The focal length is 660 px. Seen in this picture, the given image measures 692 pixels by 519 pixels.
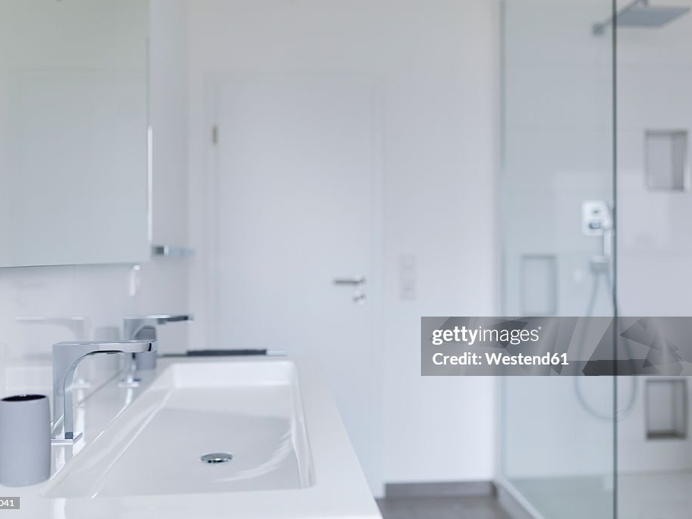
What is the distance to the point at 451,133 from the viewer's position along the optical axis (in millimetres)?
3194

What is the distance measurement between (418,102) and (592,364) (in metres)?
1.53

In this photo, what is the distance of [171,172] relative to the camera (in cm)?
270

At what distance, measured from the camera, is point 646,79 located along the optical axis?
7.07 feet

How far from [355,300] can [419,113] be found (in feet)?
3.12

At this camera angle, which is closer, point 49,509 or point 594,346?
point 49,509

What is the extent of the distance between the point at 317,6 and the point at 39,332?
2.31 metres

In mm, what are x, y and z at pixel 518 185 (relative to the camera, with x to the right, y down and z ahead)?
(761, -328, 2941)

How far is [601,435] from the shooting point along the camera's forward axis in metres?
2.20

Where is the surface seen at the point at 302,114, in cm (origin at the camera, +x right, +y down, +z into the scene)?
(-21, -69, 314)

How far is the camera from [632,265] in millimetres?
2508

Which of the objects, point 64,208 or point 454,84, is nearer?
point 64,208

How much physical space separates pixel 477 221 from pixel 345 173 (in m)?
0.68

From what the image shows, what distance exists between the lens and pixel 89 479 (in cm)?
108

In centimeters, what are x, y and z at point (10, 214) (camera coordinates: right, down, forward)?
(-60, -8, 118)

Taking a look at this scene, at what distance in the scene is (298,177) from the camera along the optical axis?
314 cm

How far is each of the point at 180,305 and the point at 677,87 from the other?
2093mm

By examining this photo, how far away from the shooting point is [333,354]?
3.14 meters

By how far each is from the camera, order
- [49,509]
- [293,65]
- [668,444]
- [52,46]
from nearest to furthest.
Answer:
1. [49,509]
2. [52,46]
3. [668,444]
4. [293,65]

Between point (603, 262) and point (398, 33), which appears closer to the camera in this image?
point (603, 262)

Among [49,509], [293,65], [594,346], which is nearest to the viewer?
[49,509]

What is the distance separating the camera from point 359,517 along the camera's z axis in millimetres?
833

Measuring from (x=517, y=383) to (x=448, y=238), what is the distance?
746 millimetres
